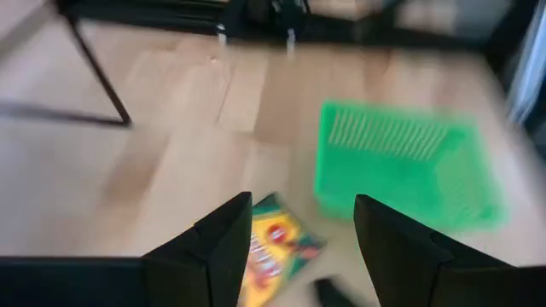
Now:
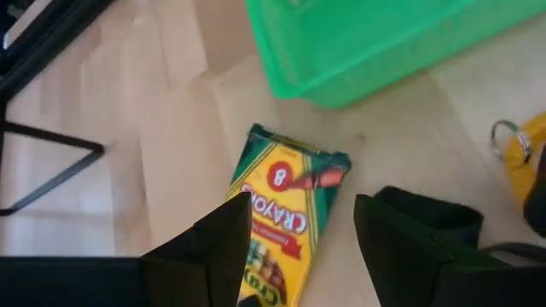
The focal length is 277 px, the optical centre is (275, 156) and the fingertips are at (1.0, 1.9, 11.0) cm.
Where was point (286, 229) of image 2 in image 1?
[262, 269]
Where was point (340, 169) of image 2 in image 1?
[316, 250]
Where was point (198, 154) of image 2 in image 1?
[214, 183]
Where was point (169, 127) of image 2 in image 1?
[200, 149]
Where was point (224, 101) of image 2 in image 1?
[254, 160]
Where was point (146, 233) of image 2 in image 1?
[133, 213]
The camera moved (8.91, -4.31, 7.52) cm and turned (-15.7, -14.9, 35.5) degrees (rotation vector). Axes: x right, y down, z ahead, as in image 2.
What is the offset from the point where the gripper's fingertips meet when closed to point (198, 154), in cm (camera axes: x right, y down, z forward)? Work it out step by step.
Match in image 1: (214, 183)
Lens distortion: small
Corrected for the turn = (214, 183) rotated by (15.7, 14.9, -35.5) degrees = (287, 119)
Shift in x = 287 - 198 = 89 px
Pixels from centre = 287 - 275 = 12 px
Depth = (focal length * move right - pixels from centre * move ahead) / shift = (277 * 8.91 - 12 * 7.52) / 89 = (2468.07 - 90.24) / 89 = 2377.83 / 89 = 26.7 cm
Right of the camera = (x - centre x) * depth / focal length = (198 - 275) * 26.7 / 277 = -7.4 cm
Down from the camera = (y - centre y) * depth / focal length = (154 - 156) * 26.7 / 277 = -0.2 cm
Offset = (right, down, depth) - fingertips = (-7.4, -0.2, 26.7) - (1.0, 1.9, 11.0) = (-8.4, -2.1, 15.7) cm
Between the fingers? no
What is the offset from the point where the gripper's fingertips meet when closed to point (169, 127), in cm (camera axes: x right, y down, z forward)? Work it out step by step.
Match in image 1: (200, 149)
Lens distortion: small
Corrected for the turn = (200, 149) rotated by (15.7, 14.9, -35.5) degrees = (256, 100)
Shift in x = 256 - 169 = 87 px
Pixels from centre = 256 - 275 = -19 px
Depth = (focal length * move right - pixels from centre * move ahead) / shift = (277 * 8.91 - (-19) * 7.52) / 87 = (2468.07 - (-142.88)) / 87 = 2610.95 / 87 = 30.0 cm
Right of the camera = (x - centre x) * depth / focal length = (169 - 275) * 30.0 / 277 = -11.5 cm
Down from the camera = (y - centre y) * depth / focal length = (127 - 156) * 30.0 / 277 = -3.1 cm
Offset = (right, down, depth) - fingertips = (-11.5, -3.1, 30.0) - (1.0, 1.9, 11.0) = (-12.5, -5.0, 19.0) cm
Between the fingers? no
